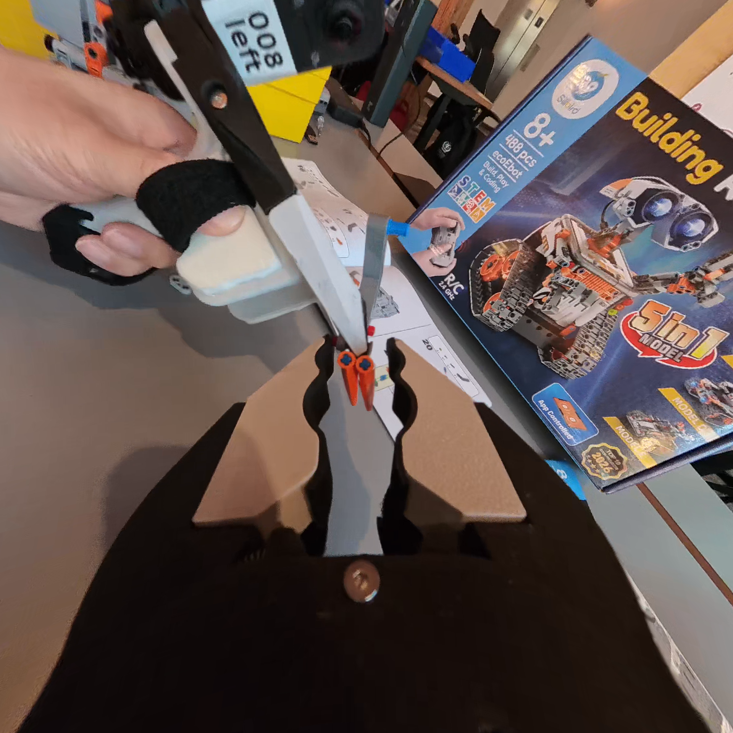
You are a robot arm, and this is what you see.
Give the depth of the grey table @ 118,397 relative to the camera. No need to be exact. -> approximately 0.16 m
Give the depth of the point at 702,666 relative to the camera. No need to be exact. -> approximately 0.24 m
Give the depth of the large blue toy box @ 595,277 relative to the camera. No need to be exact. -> approximately 0.26 m
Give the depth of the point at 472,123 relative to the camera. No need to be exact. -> approximately 2.23 m
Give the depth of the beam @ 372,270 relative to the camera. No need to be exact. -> approximately 0.13 m
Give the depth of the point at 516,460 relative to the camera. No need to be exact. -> approximately 0.08 m
